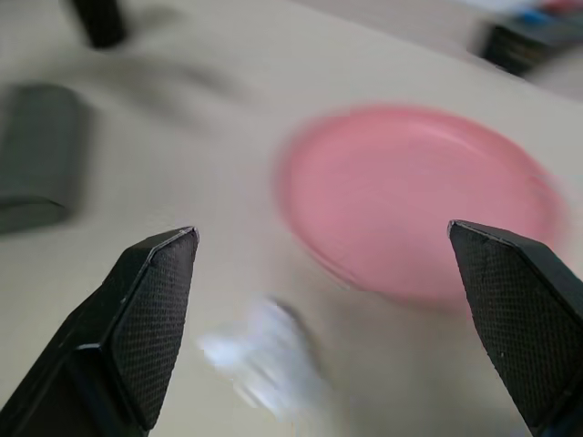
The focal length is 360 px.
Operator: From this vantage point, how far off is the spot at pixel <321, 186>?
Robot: about 0.282 m
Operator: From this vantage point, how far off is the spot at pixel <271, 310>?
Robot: about 0.211 m
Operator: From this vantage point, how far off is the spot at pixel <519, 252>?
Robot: about 0.072 m
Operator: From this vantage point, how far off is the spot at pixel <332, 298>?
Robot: about 0.217 m
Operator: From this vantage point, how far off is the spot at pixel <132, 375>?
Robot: about 0.062 m
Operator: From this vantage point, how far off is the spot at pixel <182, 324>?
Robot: about 0.087 m
